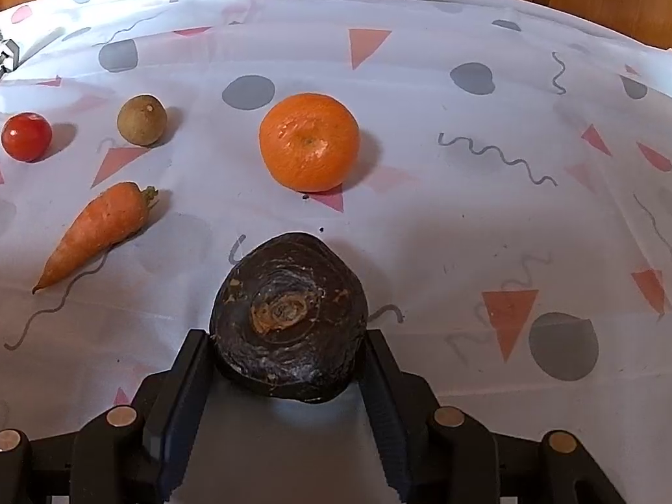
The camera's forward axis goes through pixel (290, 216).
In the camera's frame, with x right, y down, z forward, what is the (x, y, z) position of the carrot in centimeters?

(-6.3, -0.8, 14.4)

